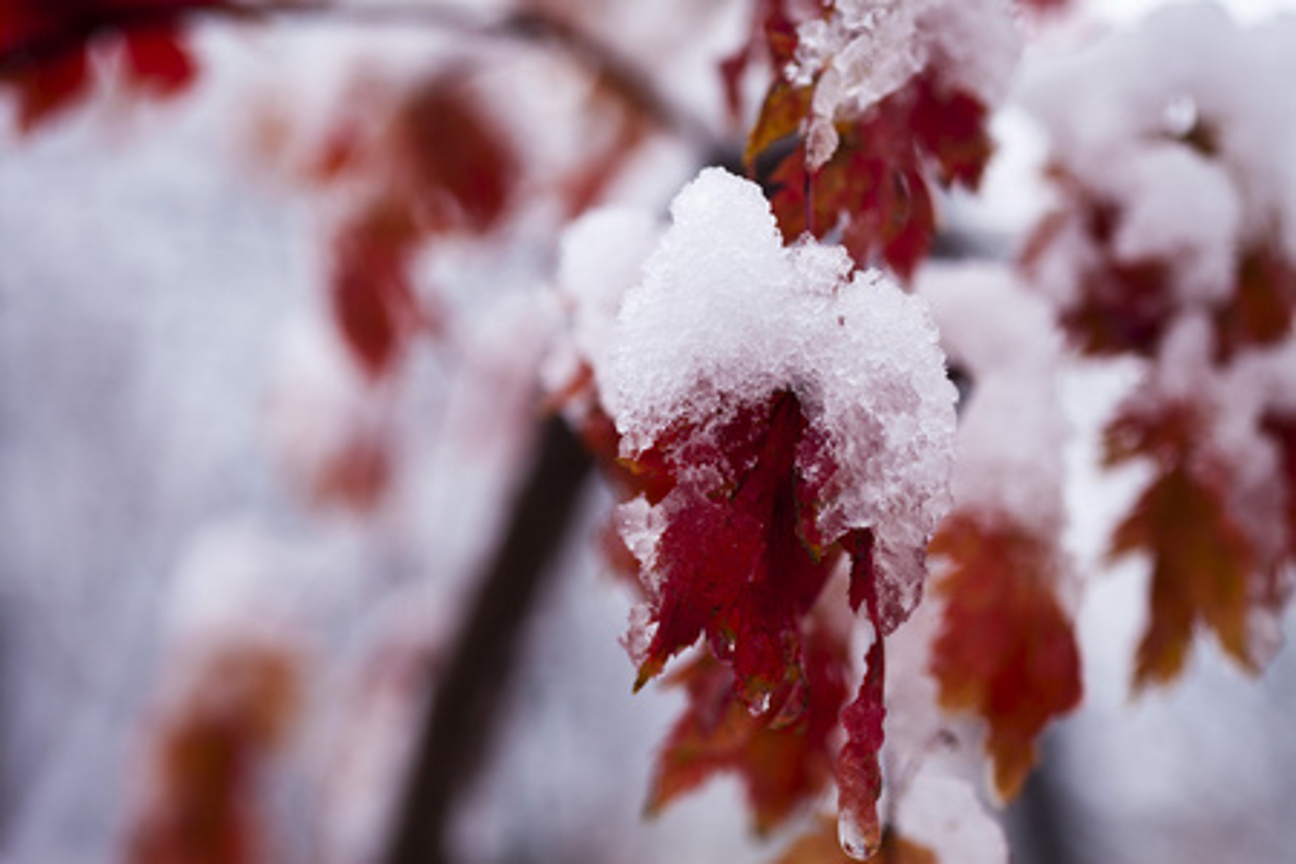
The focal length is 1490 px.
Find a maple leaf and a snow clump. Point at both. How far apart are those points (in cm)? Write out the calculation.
Maple leaf: at (738, 551), depth ≈ 19.7 cm
Snow clump: at (802, 349), depth ≈ 20.6 cm
Gap across the image ≈ 2.9 cm
Depth gap = 20.6 - 19.7 = 0.9 cm
Straight-line distance = √(gap across the image² + depth gap²) = √(2.9² + 0.9²) = 3.0 cm
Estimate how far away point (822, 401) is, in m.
0.204
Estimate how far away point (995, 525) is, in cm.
28.7
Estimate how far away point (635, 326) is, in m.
0.206
